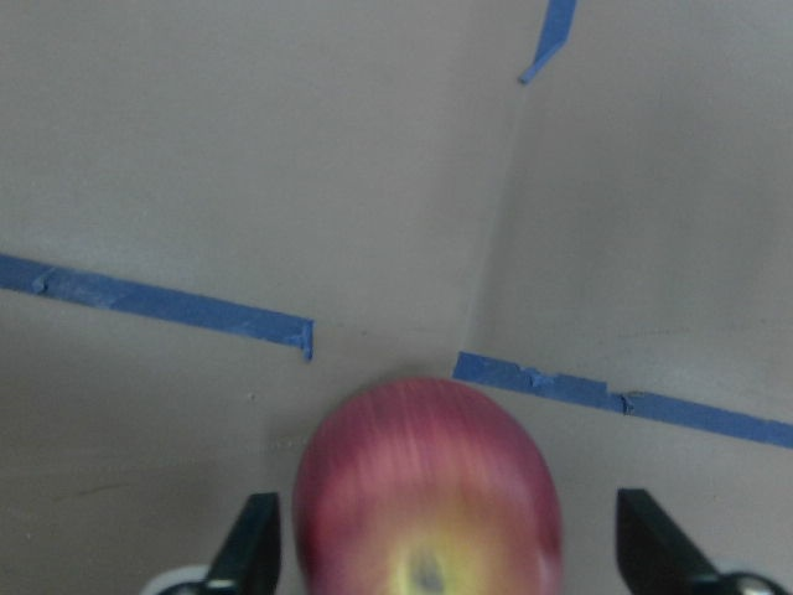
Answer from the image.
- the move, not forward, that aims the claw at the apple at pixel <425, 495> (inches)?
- Left 0.2 in and up 0.5 in
